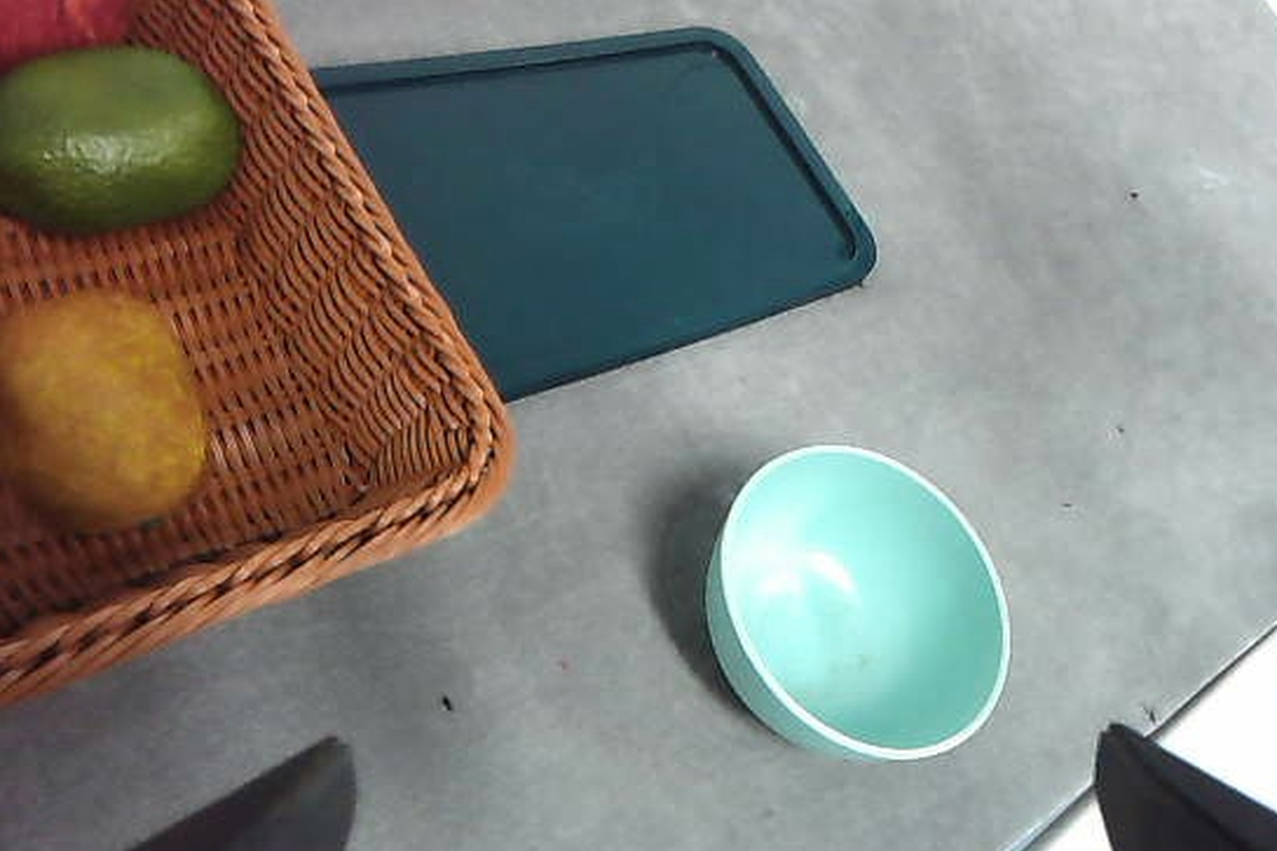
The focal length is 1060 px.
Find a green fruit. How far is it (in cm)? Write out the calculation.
Position in the image: (106, 137)
Edges: (103, 48), (103, 233)
Apparent span = 233 - 48 = 185 px
Actual span ≈ 5.8 cm
Distance from the camera = focal length · actual span / apparent span = 1060 · 5.8 / 185 = 33.2 cm
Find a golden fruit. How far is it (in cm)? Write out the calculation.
Position in the image: (92, 409)
Edges: (62, 299), (130, 526)
Apparent span = √((130 - 62)² + (526 - 299)²) = 237 px
Actual span ≈ 6.6 cm
Distance from the camera = focal length · actual span / apparent span = 1060 · 6.6 / 237 = 29.5 cm
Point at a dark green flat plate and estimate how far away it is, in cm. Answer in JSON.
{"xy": [593, 202], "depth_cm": 48.0}
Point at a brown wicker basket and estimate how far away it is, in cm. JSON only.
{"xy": [317, 291], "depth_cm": 36.5}
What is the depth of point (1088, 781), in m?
0.463
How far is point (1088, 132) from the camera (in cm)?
69.9
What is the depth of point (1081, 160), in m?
0.680
